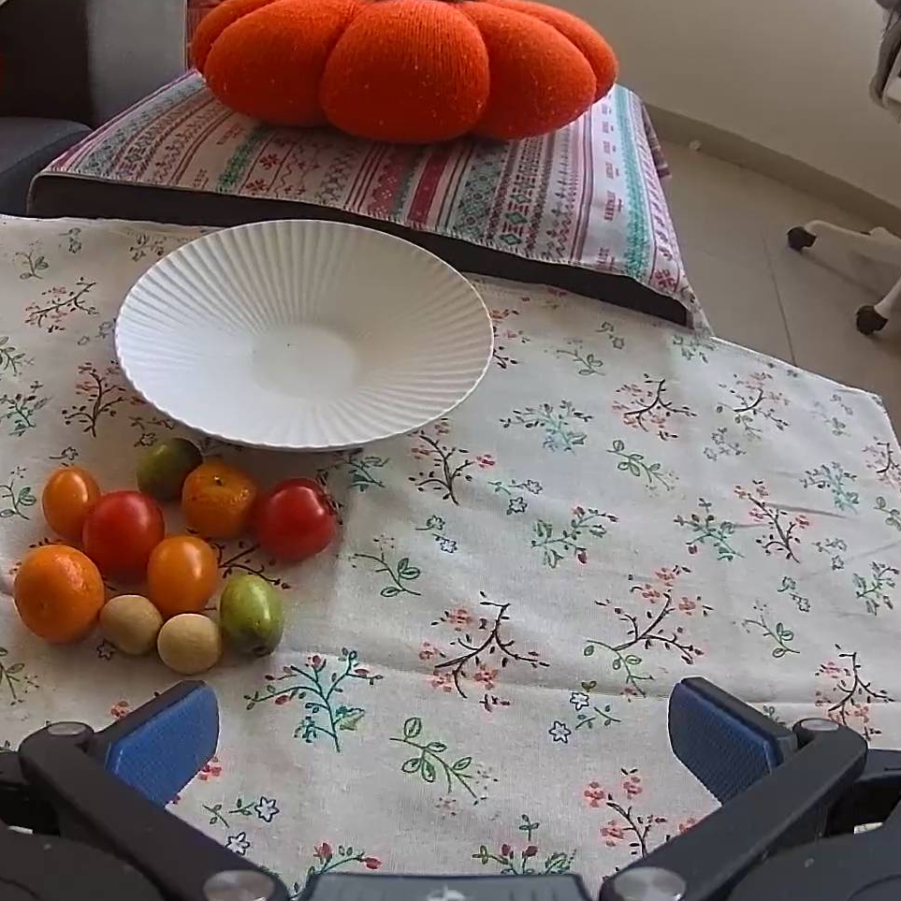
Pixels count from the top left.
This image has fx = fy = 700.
**If the photo were mistakenly rotated 180 degrees and then flipped left-to-right, which side of centre would the red tomato at (295, 522) be on, right or left?
A. left
B. right**
A. left

**If the floral cloth at (647, 505) slid sideways at a constant speed, which way, left or right, would get it out of the photo later?
A. left
B. right**
A. left

